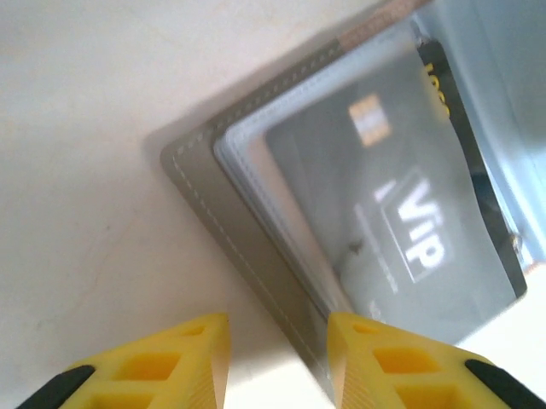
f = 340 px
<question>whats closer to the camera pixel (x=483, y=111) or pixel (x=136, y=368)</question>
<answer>pixel (x=136, y=368)</answer>
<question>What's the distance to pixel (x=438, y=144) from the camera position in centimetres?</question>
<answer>9.9</answer>
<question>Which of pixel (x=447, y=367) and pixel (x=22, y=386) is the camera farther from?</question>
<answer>pixel (x=22, y=386)</answer>
